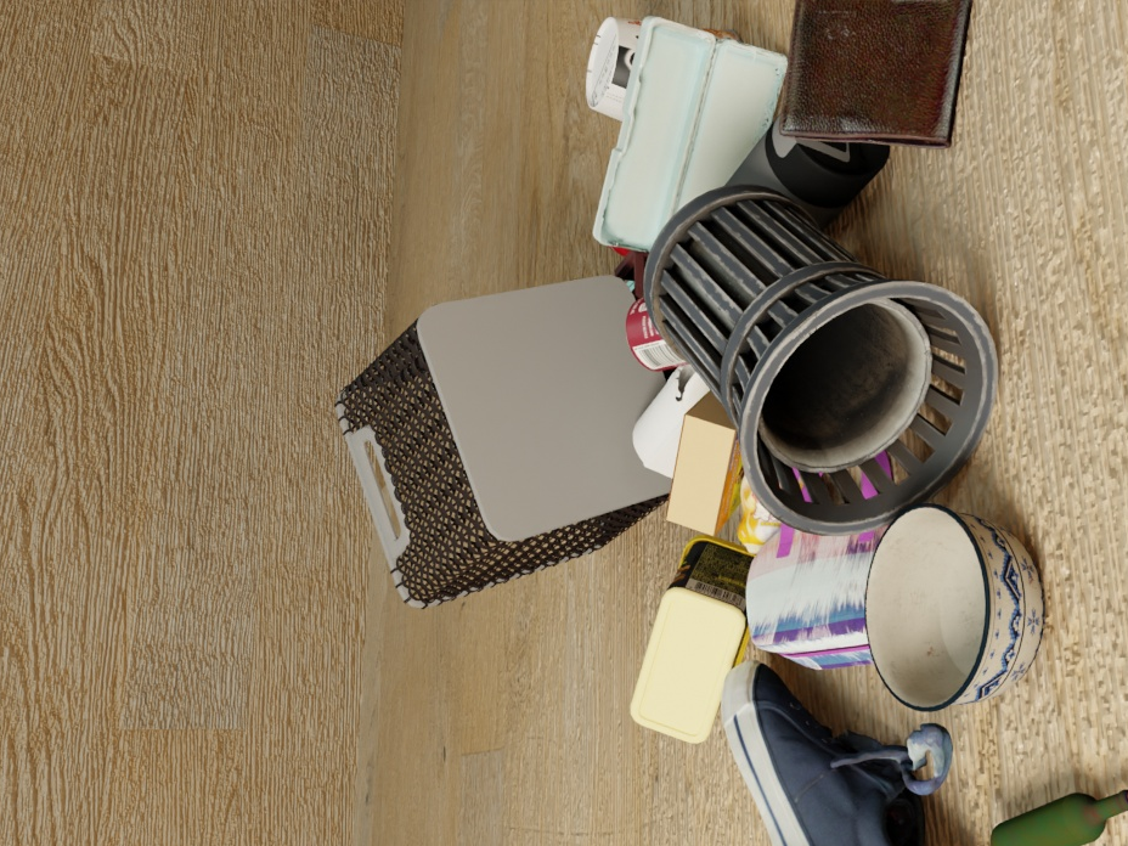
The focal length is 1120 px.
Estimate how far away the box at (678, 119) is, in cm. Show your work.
Endpoints: (647, 17), (647, 251)
Real span: about 20.7 cm
Span in the image = 251 - 17 = 234 px
Depth = focal length * real span / span in the image = 1120 * 20.7 / 234 = 99.1 cm
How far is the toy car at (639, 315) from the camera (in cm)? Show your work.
Endpoints: (625, 251), (668, 372)
Real span: about 12.9 cm
Span in the image = sqrt((668 - 625)^2 + (372 - 251)^2) = 128 px
Depth = focal length * real span / span in the image = 1120 * 12.9 / 128 = 112.9 cm
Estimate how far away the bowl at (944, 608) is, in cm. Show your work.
Endpoints: (937, 504), (937, 710)
Real span: about 11.8 cm
Span in the image = 710 - 504 = 206 px
Depth = focal length * real span / span in the image = 1120 * 11.8 / 206 = 64.2 cm
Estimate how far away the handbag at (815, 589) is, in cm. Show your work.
Endpoints: (815, 534), (815, 669)
Real span: about 9.2 cm
Span in the image = 669 - 534 = 135 px
Depth = focal length * real span / span in the image = 1120 * 9.2 / 135 = 76.3 cm
